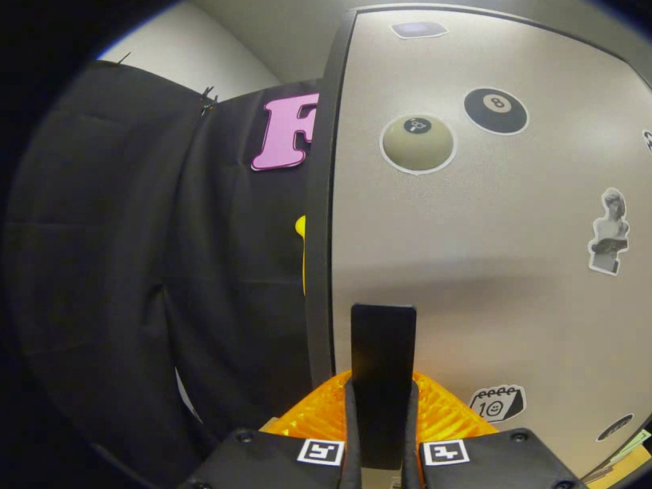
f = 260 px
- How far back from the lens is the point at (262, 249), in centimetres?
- 58.7 centimetres.
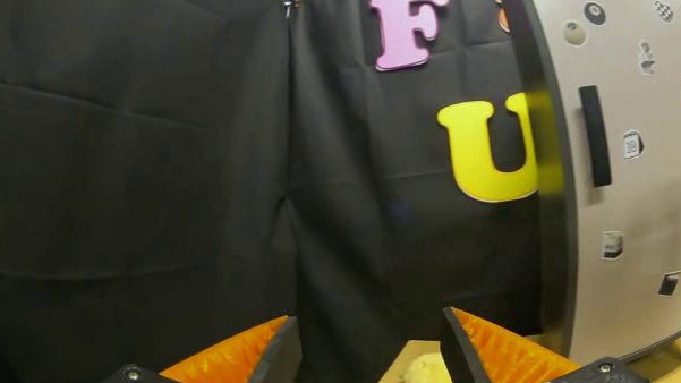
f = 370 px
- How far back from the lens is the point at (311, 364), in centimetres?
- 105.8 centimetres.
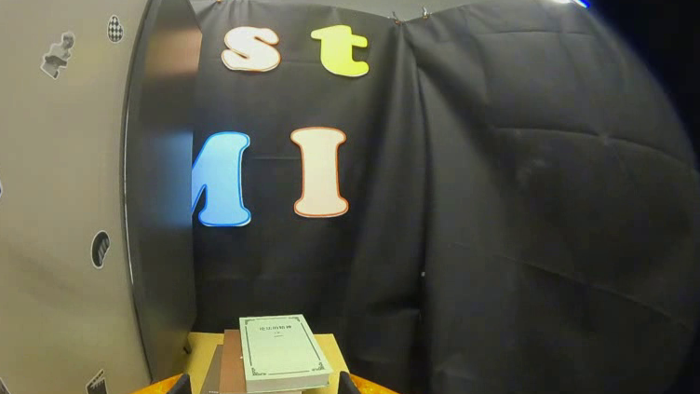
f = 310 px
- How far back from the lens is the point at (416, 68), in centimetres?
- 90.6 centimetres.
